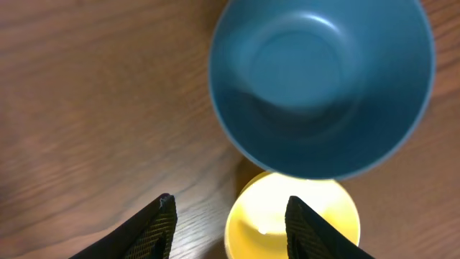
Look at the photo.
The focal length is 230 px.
Hey, the gripper's getting a bit close to the yellow cup — which way should it scoot sideways to line up?

right

Moving left or right — which one takes the gripper away from the blue bowl at (321, 63)?

left

Does moving the gripper forward 8 cm result in the fingertips stopping short of the blue bowl at (321, 63)?

yes

To get the blue bowl at (321, 63) to the yellow cup, which way does it have to go in the frame: down or up?

down

